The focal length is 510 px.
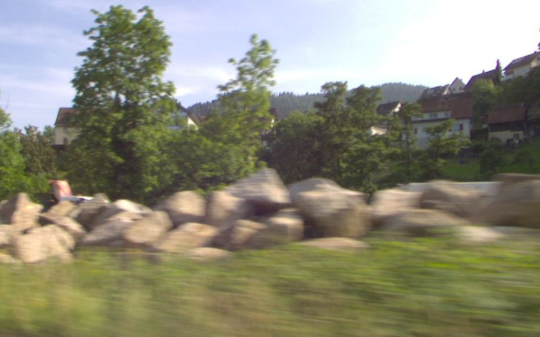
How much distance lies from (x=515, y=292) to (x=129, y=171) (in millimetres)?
28550

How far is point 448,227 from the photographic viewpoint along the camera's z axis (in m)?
6.77

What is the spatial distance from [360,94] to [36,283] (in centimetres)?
6587

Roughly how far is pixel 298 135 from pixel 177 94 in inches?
1705

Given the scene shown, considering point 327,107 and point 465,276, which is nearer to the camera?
point 465,276

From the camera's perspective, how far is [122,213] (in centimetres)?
1048

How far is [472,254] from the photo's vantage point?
515 centimetres

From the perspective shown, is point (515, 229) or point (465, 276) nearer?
point (465, 276)

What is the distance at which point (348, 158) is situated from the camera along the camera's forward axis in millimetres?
67150

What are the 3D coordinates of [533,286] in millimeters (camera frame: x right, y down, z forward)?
(2365, 1034, 4856)

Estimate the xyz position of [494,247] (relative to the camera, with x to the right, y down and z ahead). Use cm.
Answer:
(225, 78, 540)

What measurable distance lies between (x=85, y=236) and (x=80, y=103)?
21807 millimetres

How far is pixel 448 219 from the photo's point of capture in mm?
6887

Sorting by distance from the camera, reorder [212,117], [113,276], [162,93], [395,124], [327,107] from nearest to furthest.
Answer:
[113,276]
[212,117]
[162,93]
[327,107]
[395,124]

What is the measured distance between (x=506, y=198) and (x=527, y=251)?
6.07 ft

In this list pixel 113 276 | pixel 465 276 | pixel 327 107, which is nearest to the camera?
pixel 465 276

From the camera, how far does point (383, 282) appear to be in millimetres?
4670

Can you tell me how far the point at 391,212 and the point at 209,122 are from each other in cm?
2091

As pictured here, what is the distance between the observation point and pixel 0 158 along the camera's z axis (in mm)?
37453

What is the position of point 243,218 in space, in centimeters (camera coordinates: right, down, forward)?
(-51, 90, 955)

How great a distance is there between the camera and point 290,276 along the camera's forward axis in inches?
199

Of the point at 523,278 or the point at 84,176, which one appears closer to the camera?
the point at 523,278

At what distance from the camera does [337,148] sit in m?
67.0
